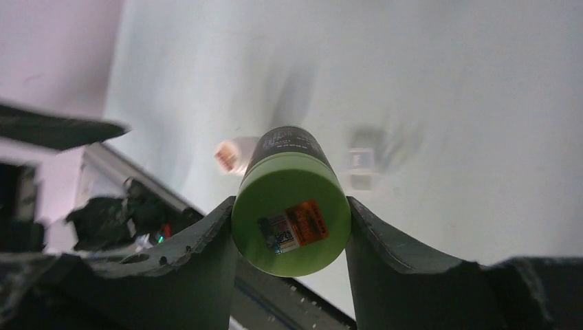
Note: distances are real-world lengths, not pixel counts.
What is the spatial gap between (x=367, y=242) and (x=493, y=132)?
0.930ft

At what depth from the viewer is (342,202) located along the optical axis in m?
0.117

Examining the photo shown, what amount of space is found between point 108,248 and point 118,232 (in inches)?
1.09

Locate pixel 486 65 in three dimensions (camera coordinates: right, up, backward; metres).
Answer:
(0.201, 0.105, -0.305)

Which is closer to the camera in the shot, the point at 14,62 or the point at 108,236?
the point at 108,236

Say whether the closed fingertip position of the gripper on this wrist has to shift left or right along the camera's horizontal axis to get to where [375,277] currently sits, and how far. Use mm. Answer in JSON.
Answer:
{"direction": "right", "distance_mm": 25}

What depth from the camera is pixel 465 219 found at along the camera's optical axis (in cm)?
32.3

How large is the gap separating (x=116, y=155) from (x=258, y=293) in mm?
444

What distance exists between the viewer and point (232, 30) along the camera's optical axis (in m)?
0.469

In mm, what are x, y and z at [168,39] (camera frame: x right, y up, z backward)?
(-232, 235, -544)

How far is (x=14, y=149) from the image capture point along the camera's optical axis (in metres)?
0.603

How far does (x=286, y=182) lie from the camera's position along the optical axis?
0.114 m

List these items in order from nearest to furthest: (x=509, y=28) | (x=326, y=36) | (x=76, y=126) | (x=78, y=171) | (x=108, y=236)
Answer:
(x=76, y=126) → (x=509, y=28) → (x=326, y=36) → (x=108, y=236) → (x=78, y=171)

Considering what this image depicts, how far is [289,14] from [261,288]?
0.412m

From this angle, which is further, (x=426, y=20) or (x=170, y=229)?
(x=170, y=229)

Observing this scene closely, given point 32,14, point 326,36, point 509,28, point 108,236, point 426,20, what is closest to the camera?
point 509,28

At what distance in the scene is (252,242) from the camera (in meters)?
0.120

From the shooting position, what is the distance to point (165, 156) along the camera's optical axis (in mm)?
566

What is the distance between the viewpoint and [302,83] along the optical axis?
413 millimetres

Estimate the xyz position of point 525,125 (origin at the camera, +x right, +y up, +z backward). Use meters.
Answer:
(0.231, 0.041, -0.292)

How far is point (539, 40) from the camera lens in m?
0.283

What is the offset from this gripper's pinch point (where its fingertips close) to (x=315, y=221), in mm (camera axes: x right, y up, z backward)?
(9, -5, 31)

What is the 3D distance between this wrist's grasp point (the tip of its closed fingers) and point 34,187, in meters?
0.216

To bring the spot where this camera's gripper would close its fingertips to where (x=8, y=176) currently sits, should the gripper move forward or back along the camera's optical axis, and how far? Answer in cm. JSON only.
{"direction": "forward", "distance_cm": 6.7}

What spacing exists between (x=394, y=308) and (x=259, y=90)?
0.413 meters
